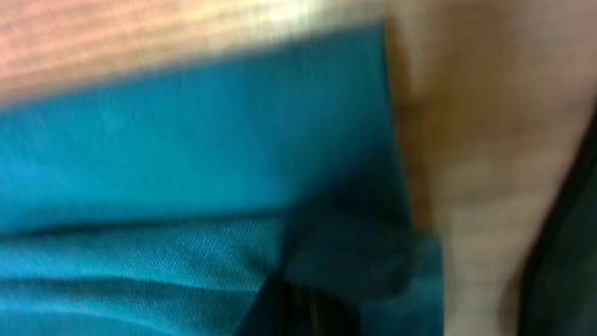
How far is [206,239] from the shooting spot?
109 mm

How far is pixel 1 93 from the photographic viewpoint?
0.390 ft

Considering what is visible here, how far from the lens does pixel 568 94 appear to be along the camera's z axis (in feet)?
0.254

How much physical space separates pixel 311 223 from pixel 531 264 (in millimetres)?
64

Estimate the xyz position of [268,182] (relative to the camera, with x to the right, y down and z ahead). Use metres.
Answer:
(-0.009, 0.005, 0.102)

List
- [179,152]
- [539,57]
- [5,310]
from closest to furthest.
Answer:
1. [539,57]
2. [179,152]
3. [5,310]

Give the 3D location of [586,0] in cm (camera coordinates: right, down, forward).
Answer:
(6.1, -3.6, 7.1)

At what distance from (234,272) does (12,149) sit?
0.283ft

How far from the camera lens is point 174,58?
0.098 m

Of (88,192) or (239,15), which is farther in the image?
(88,192)

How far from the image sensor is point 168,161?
0.106 meters

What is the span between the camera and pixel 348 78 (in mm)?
86

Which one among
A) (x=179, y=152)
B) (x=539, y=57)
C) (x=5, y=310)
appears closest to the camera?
(x=539, y=57)

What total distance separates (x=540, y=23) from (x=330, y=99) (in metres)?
0.050

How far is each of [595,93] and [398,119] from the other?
0.143ft

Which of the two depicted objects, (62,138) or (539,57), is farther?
(62,138)

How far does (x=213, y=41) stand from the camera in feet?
0.306

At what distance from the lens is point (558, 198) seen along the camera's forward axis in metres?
0.086

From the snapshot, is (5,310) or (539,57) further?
(5,310)

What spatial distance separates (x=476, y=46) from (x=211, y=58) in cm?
6.9

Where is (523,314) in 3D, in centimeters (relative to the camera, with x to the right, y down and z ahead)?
(6.7, 4.4, 9.9)

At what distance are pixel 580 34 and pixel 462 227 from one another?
0.054 m

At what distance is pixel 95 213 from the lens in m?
0.118
